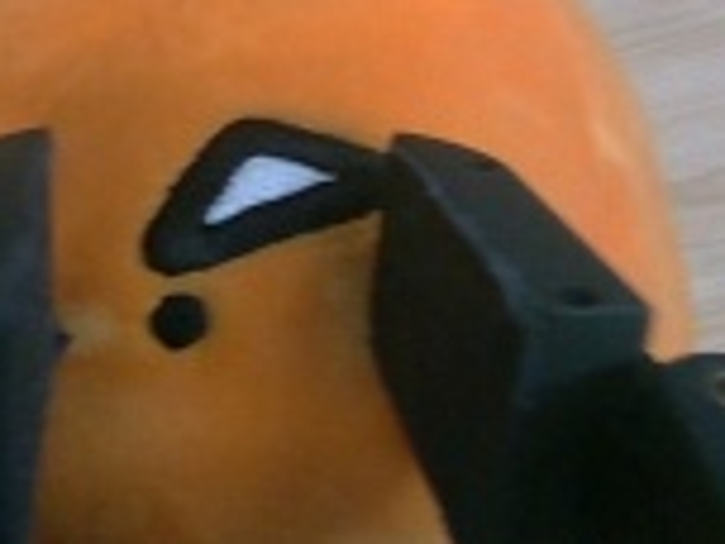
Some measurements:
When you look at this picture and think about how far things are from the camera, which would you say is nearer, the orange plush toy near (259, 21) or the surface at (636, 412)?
Should be the surface at (636, 412).
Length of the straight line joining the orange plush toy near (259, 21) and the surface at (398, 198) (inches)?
Roughly 1.0 inches in a straight line.
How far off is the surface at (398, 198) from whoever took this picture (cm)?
The surface at (398, 198) sits about 9.9 centimetres away.
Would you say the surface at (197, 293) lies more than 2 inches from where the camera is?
yes
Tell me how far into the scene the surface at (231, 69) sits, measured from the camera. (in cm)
Looks like 10.4 centimetres.
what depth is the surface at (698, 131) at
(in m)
0.273 metres or so.
